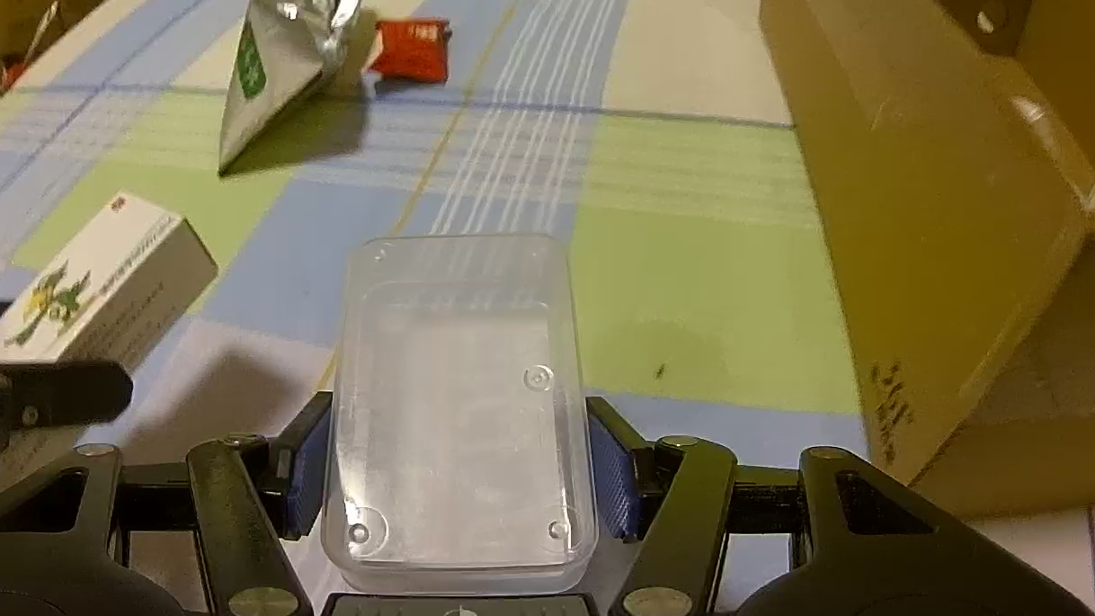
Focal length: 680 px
Farther one, the foil pouch @ (298, 31) or the box @ (134, 270)?
the foil pouch
How wide does the hand have to open to take the red packet @ (413, 47)? No need to be exact.
approx. 0.04 m
If you measured straight from the box @ (134, 270) to the foil pouch @ (298, 31) with a ruler, what would you get? No need to be exact.
approx. 0.22 m
